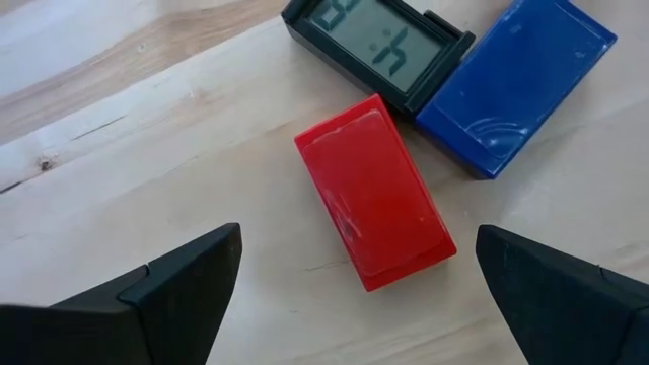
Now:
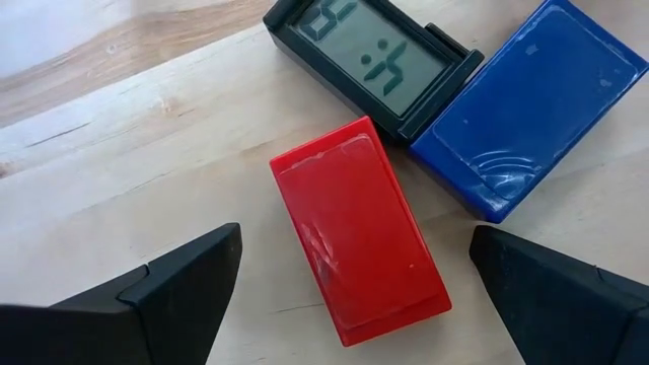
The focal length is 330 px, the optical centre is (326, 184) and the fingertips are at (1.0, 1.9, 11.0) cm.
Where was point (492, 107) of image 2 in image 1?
[483, 81]
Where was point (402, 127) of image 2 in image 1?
[407, 102]
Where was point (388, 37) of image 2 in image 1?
[391, 24]
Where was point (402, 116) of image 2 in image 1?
[406, 92]
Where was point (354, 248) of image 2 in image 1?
[371, 208]
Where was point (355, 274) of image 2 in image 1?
[373, 229]
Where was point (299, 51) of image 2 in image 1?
[314, 40]
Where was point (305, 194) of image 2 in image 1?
[327, 163]
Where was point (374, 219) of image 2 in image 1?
[387, 181]
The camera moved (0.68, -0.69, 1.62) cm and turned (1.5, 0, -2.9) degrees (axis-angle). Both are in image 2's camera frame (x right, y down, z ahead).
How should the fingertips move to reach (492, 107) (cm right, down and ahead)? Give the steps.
Match in image 1: (483, 81)
Lens distortion: small
With the camera's turn undone = (483, 81) rotated by (-1.5, 0, 2.9) degrees = (487, 98)
Parallax in y = 98 - 107 = -9 px, too small to triangulate
Estimated depth ≈ 9.1 cm
Right of the camera = (x - centre x) × depth / focal length = (492 - 326) × 9.1 / 330 = 4.6 cm
Down from the camera = (y - centre y) × depth / focal length = (107 - 184) × 9.1 / 330 = -2.1 cm
From the fingertips = (right, down, depth) - fingertips = (4.6, -2.1, 9.1) - (1.0, 1.9, 11.0) = (3.6, -4.0, -1.9) cm
Between the fingers? no
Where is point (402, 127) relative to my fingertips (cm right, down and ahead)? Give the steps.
Match in image 1: (407, 102)
Lens distortion: small
With the camera's turn undone = (407, 102) rotated by (-1.5, 0, 2.9) degrees = (410, 115)
Parallax in y = 115 - 127 = -12 px
Pixels from centre = 115 - 184 = -69 px
Depth = (focal length × move down - pixels from centre × move ahead) / parallax = (330 × (-0.69) - (-69) × 1.62) / (-12) = (-227.7 - (-111.78)) / (-12) = -115.92 / (-12) = 9.7 cm
Right of the camera = (x - centre x) × depth / focal length = (402 - 326) × 9.7 / 330 = 2.2 cm
Down from the camera = (y - centre y) × depth / focal length = (127 - 184) × 9.7 / 330 = -1.7 cm
From the fingertips = (right, down, depth) - fingertips = (2.2, -1.7, 9.7) - (1.0, 1.9, 11.0) = (1.2, -3.6, -1.3) cm
Between the fingers? no
